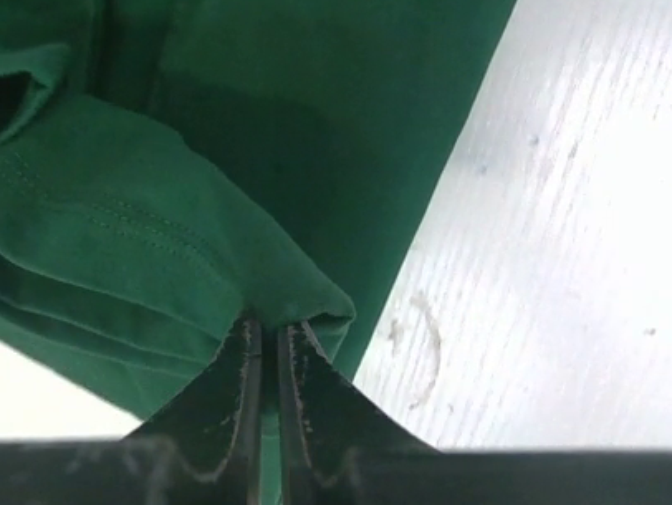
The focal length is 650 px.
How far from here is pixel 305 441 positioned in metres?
0.077

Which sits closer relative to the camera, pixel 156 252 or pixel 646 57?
pixel 156 252

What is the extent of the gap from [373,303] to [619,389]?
0.314ft

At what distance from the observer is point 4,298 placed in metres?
0.200

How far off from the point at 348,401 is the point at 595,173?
16.8 centimetres

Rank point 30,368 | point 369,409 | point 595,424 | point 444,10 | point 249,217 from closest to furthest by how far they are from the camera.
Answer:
point 369,409
point 249,217
point 444,10
point 595,424
point 30,368

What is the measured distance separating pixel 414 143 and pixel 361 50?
0.119 ft

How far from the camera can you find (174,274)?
170 millimetres

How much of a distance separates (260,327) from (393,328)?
5.13 inches

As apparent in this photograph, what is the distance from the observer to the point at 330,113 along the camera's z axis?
0.740 ft

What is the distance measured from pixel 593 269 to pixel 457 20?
99 millimetres

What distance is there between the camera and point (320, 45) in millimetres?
220

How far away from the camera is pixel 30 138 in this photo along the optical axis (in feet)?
0.572

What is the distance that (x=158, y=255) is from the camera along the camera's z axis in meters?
0.170

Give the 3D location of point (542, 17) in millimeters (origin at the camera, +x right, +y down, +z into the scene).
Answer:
(67, -78, 218)

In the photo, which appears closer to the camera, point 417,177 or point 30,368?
point 417,177

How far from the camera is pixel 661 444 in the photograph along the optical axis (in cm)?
24.9

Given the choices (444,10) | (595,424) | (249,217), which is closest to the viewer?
(249,217)

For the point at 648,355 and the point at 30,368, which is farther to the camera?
the point at 30,368

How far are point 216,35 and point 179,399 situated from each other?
0.547 feet

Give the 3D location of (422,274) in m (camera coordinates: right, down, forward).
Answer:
(0.032, 0.008, 0.248)

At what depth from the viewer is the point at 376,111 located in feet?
0.733

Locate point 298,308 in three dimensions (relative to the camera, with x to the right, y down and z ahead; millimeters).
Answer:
(-9, 12, 145)
